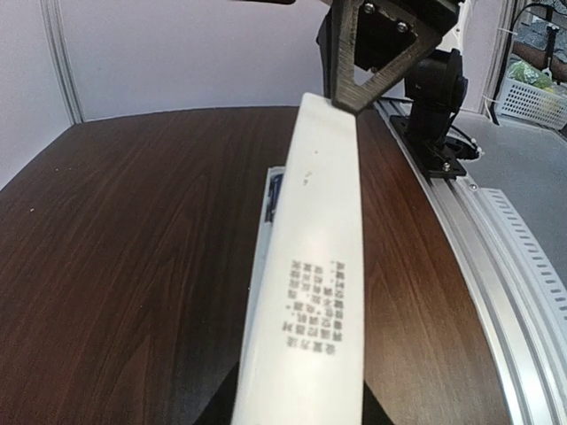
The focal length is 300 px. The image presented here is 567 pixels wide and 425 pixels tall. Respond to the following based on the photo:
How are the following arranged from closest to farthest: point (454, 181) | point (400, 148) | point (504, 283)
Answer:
point (504, 283) < point (454, 181) < point (400, 148)

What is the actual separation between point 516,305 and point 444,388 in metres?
0.118

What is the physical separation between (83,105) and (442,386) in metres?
0.868

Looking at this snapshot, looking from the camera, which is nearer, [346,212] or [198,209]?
[346,212]

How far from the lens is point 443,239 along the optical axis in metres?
0.282

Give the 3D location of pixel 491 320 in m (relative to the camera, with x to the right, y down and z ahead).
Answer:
(0.172, 0.085, 0.207)

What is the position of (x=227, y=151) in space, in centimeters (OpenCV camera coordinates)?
(-9.2, -10.0, 41.5)

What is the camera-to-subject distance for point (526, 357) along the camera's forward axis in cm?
17.5

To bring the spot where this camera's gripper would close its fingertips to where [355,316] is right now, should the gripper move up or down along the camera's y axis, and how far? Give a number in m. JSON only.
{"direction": "up", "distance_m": 0.028}

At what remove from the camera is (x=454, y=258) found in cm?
26.2

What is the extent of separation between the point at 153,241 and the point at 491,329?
0.324 meters

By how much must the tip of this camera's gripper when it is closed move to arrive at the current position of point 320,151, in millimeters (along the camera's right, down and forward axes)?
(10, -81, 23)

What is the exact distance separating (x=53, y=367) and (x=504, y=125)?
2.807ft

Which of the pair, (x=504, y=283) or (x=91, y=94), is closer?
(x=504, y=283)

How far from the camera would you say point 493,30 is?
45.6cm

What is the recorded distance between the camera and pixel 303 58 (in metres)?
0.546

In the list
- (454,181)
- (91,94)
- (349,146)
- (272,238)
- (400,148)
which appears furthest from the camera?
(91,94)

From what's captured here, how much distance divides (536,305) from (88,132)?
784 mm

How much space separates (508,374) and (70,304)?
37.7 cm

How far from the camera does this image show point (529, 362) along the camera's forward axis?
0.563ft

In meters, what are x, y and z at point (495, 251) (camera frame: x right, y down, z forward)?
(0.218, 0.032, 0.267)

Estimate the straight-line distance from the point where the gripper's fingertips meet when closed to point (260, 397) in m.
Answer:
0.041

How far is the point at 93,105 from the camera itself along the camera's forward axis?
0.600 metres

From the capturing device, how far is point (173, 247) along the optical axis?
27.3 cm

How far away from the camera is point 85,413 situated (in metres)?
0.147

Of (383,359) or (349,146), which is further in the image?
(383,359)

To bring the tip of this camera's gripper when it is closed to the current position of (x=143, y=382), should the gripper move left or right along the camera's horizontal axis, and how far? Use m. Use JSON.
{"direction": "left", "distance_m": 0.106}
